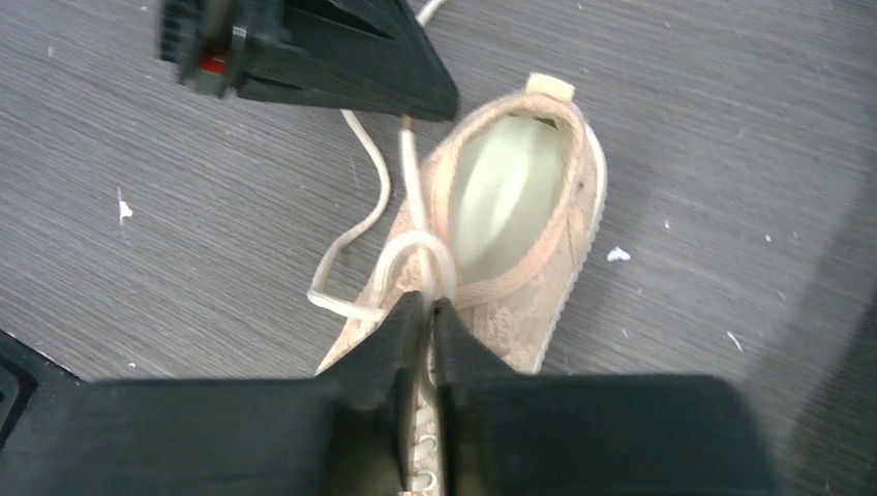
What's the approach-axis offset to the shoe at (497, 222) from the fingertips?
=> 2.7 centimeters.
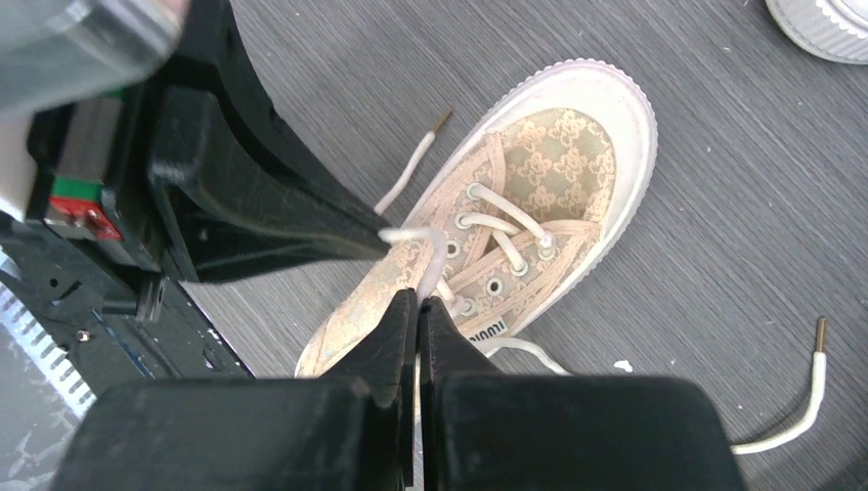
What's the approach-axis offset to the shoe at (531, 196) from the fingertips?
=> 8.5 centimeters.
